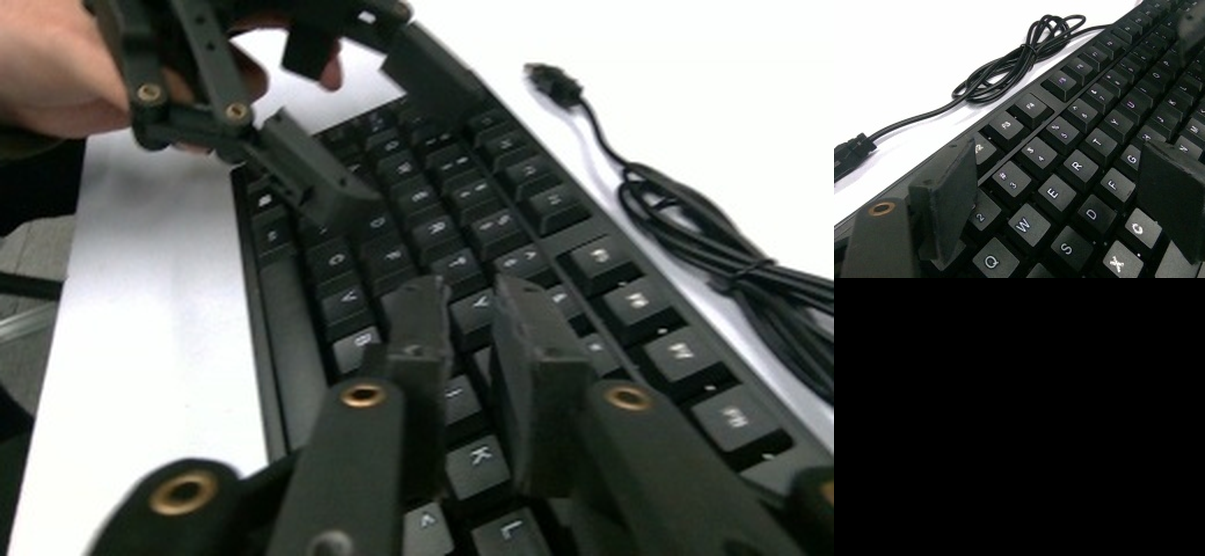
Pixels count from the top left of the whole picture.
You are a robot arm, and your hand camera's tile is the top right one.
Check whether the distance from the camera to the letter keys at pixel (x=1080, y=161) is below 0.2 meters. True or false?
True
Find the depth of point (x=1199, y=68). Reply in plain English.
The distance from the camera to point (x=1199, y=68) comes out to 0.173 meters.
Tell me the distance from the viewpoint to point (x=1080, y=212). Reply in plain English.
From the viewpoint of this photo, point (x=1080, y=212) is 0.108 meters away.
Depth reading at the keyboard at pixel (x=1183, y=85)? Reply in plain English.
By my estimate, the keyboard at pixel (x=1183, y=85) is 0.161 meters from the camera.
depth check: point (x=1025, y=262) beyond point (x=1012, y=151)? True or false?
False
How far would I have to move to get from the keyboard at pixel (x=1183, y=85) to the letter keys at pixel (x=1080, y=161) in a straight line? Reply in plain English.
The segment joining the keyboard at pixel (x=1183, y=85) and the letter keys at pixel (x=1080, y=161) has a length of 0.101 meters.
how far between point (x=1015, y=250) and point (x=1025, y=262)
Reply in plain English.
The distance from point (x=1015, y=250) to point (x=1025, y=262) is 0.006 meters.
